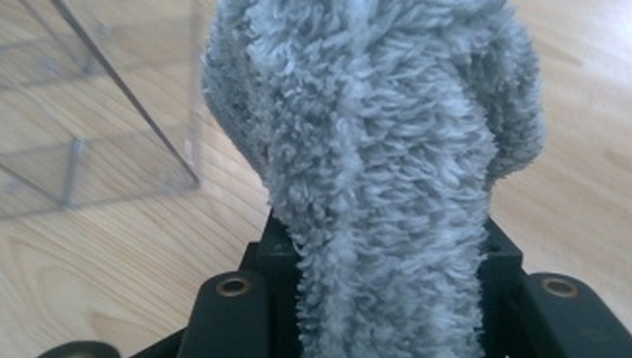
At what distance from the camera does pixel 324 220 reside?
7.2 cm

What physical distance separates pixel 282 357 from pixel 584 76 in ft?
0.847

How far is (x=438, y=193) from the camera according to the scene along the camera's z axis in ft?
0.226

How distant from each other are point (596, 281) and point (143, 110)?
274 mm

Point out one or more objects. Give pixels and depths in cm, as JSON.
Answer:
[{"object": "towel", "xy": [378, 137], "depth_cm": 6.8}]

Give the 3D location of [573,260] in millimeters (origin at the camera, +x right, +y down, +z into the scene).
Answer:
(127, 40, 199)

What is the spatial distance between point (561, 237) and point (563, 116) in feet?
0.248

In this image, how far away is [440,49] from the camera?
6.8 centimetres

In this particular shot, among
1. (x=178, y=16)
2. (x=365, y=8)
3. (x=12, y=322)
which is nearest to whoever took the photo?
(x=365, y=8)

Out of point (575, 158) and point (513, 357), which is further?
point (575, 158)

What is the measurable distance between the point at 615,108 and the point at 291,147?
243 mm

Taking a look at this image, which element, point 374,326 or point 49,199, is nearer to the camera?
point 374,326

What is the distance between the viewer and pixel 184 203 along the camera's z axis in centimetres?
23.9

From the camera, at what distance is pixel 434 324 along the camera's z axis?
0.227ft

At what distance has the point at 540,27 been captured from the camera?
0.882 ft

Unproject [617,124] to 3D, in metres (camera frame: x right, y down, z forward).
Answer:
(0.171, -0.031, 0.230)

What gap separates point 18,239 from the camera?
0.241 meters

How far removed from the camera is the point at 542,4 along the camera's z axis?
0.911ft
